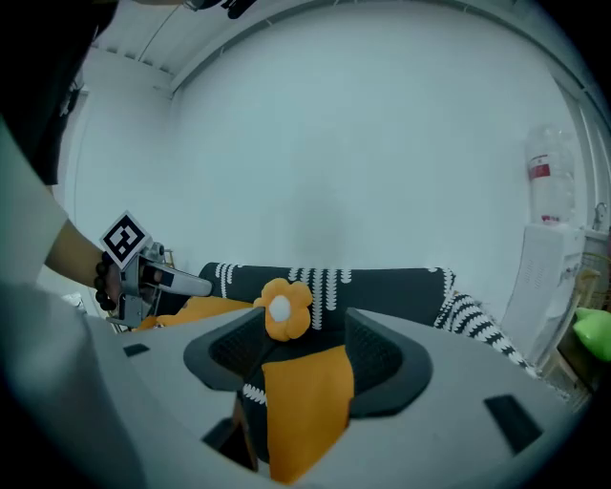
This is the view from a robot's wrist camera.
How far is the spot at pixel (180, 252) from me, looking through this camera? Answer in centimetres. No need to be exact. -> About 114 centimeters
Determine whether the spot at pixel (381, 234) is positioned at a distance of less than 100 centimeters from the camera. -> Yes
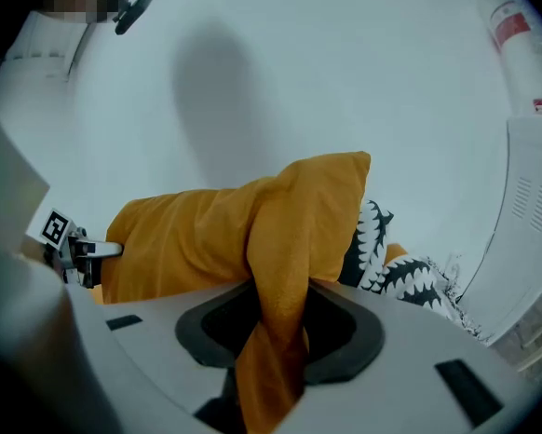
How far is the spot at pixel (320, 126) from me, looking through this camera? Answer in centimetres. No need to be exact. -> About 22 centimeters
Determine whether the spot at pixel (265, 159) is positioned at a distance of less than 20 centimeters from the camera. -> No
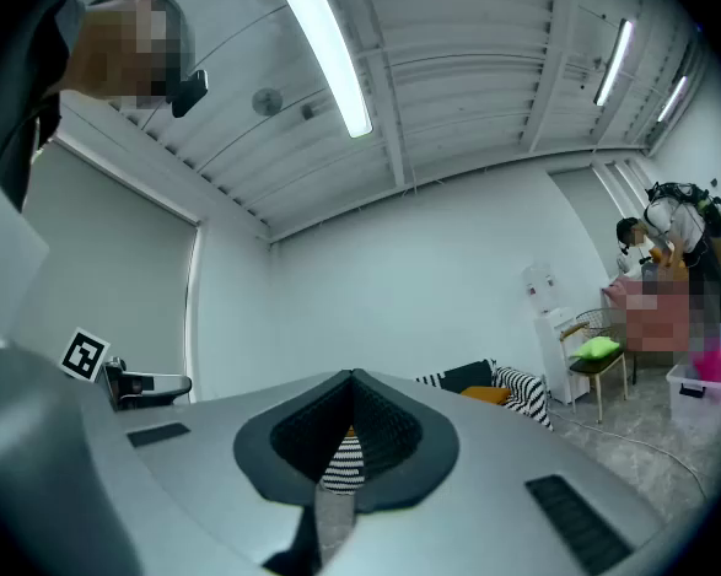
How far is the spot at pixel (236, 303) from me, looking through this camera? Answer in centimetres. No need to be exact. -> About 166 centimeters
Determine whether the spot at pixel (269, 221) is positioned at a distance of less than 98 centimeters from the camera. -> No
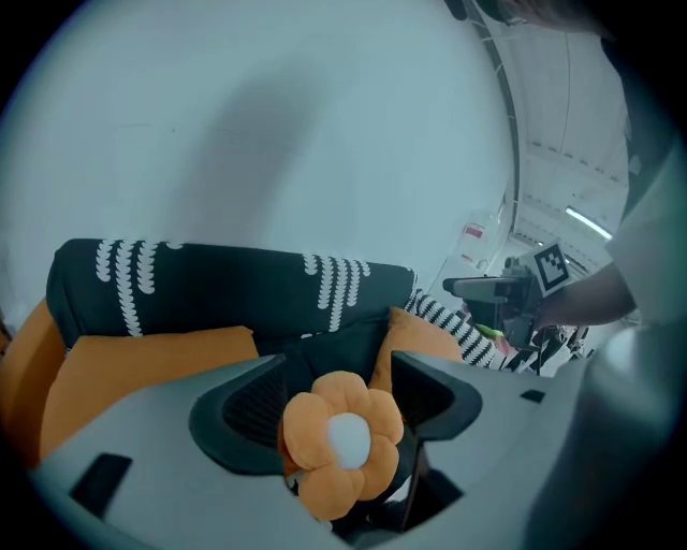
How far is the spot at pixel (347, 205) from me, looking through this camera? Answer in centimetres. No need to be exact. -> About 52 centimeters
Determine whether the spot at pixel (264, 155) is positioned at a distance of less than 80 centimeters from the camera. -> Yes
